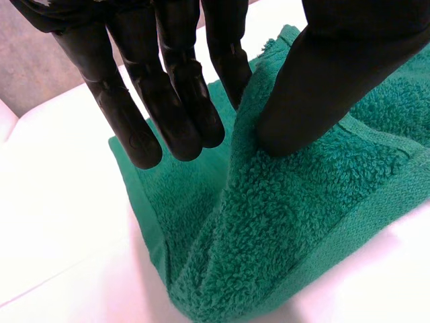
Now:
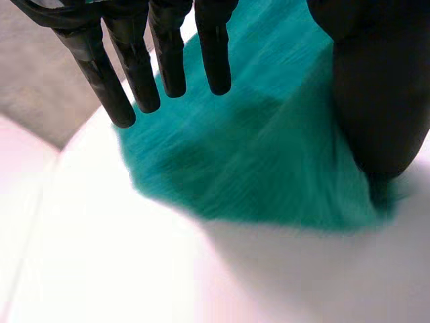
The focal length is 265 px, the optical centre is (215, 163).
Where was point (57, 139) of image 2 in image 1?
[19, 104]
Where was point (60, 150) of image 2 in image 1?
[18, 117]
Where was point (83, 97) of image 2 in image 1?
[61, 72]
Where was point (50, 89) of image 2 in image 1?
[28, 54]
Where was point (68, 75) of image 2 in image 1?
[52, 46]
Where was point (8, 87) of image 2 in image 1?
out of view
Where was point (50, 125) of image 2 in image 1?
[15, 88]
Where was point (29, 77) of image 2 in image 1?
[9, 34]
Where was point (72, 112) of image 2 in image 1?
[45, 83]
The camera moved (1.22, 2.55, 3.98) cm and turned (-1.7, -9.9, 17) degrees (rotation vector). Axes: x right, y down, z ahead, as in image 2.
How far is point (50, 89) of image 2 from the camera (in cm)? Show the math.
Same point in image 1: (28, 54)
Lens distortion: small
With the camera's turn undone = (28, 54) rotated by (1.7, 9.9, -17) degrees = (66, 104)
Shift in x = 66 - 50 = 16 px
Pixels from centre = 66 - 215 = -149 px
Depth = (focal length * move right - pixels from centre * move ahead) / shift = (265 * 1.22 - (-149) * 3.98) / 16 = (323.3 - (-593.02)) / 16 = 916.32 / 16 = 57.3 cm
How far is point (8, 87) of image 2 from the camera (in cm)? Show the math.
Same point in image 1: out of view, so can't triangulate
Depth by eye ≈ 53.7 cm
